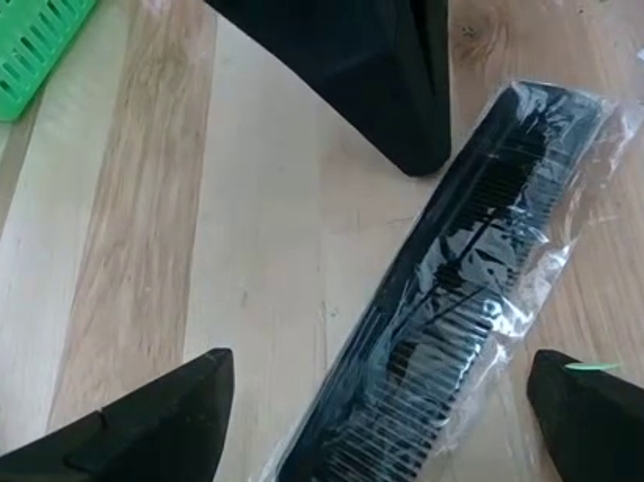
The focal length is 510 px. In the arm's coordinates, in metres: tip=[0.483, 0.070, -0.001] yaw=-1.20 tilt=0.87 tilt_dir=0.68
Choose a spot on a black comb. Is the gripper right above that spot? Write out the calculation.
Black comb: at (453, 313)
Spot straight below the gripper: (401, 386)
Offset right in the picture ≈ 0.014 m
Offset up in the picture ≈ 0.017 m
Picture right, in the arm's axes = (cos(yaw), sin(yaw)) = (cos(-1.20), sin(-1.20)) = (0.362, -0.932)
Picture up, in the arm's axes = (-sin(yaw), cos(yaw)) = (0.932, 0.362)
Move = offset right × picture right + offset up × picture up = 0.014 × (0.362, -0.932) + 0.017 × (0.932, 0.362) = (0.021, -0.007) m
New position = tip + move = (0.483, 0.070) + (0.021, -0.007) = (0.504, 0.063) m
Distance to move = √(0.021² + (-0.007)²) = 0.022 m
Lined up (within 0.02 m)? 0.022 ≥ 0.02, so no
